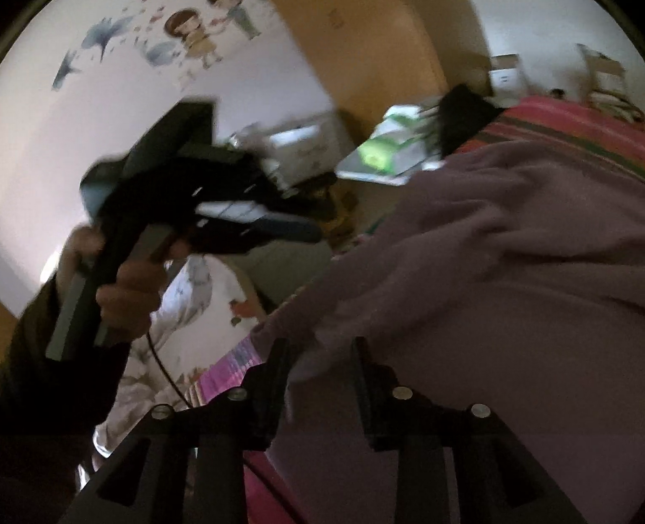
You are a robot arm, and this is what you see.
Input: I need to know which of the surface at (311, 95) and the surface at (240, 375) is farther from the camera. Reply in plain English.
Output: Of the two, the surface at (311, 95) and the surface at (240, 375), the farther is the surface at (311, 95).
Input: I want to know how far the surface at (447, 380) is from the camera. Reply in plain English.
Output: The camera sees the surface at (447, 380) at a depth of 11.9 cm.
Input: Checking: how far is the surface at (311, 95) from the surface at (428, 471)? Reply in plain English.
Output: The distance of the surface at (311, 95) from the surface at (428, 471) is about 164.8 cm.
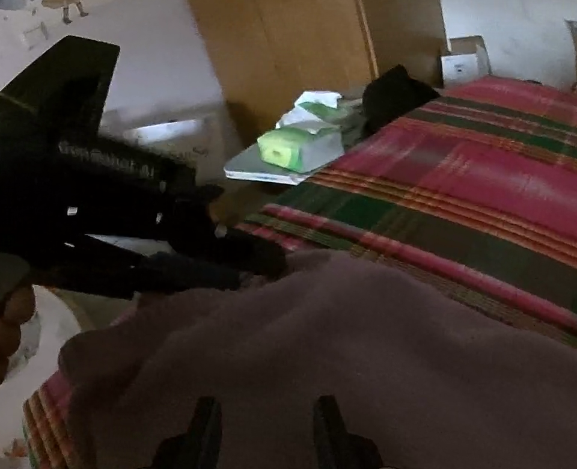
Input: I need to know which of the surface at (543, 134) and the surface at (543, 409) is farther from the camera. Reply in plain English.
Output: Of the two, the surface at (543, 134) and the surface at (543, 409), the farther is the surface at (543, 134).
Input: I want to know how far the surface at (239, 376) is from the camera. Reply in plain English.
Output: The camera sees the surface at (239, 376) at a depth of 14.1 cm.
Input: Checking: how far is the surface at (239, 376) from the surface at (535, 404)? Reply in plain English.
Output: The distance of the surface at (239, 376) from the surface at (535, 404) is about 11.9 cm.
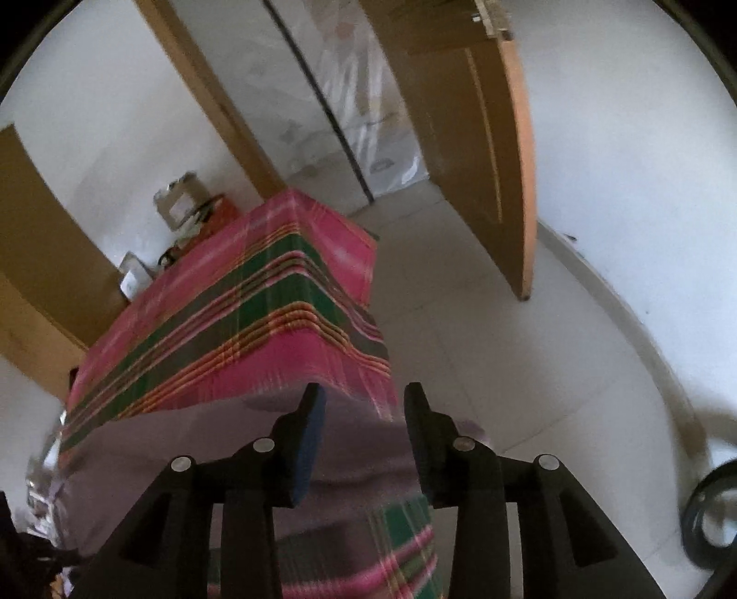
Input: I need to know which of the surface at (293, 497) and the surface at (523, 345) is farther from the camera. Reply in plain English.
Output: Of the two, the surface at (293, 497) and the surface at (523, 345), the farther is the surface at (523, 345).
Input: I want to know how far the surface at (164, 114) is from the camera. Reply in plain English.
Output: The camera sees the surface at (164, 114) at a depth of 73.2 cm.
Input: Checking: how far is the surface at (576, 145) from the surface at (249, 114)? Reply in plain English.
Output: The distance of the surface at (576, 145) from the surface at (249, 114) is about 139.3 cm.
